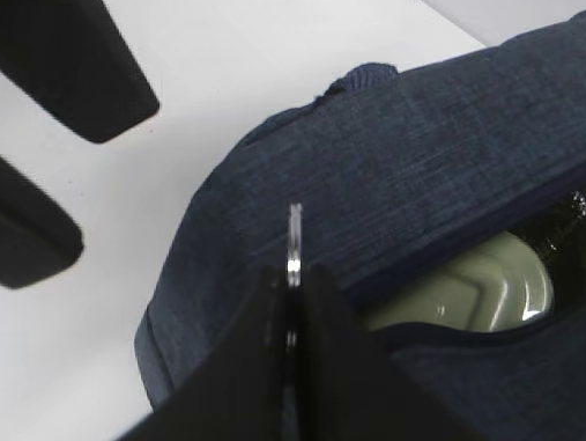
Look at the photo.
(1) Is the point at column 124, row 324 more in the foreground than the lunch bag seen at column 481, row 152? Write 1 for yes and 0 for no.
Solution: 0
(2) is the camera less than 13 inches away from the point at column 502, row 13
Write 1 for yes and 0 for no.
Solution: 0
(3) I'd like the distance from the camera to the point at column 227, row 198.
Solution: 6.0 inches.
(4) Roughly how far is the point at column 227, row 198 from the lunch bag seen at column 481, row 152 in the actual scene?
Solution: 2.8 inches.
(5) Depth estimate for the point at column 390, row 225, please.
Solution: 5.9 inches.
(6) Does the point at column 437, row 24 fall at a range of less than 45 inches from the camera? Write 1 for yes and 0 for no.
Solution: 1
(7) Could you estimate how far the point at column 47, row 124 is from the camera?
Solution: 13.6 inches.
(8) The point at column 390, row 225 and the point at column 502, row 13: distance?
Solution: 16.1 inches.
